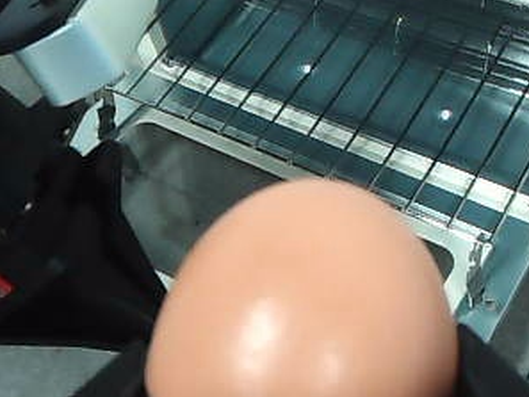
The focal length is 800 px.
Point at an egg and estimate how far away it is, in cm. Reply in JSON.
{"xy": [303, 355], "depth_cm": 9.1}
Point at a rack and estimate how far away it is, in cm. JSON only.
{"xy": [378, 79], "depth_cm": 52.9}
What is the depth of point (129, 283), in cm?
31.7
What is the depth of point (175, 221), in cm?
51.1
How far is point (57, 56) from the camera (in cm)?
24.0
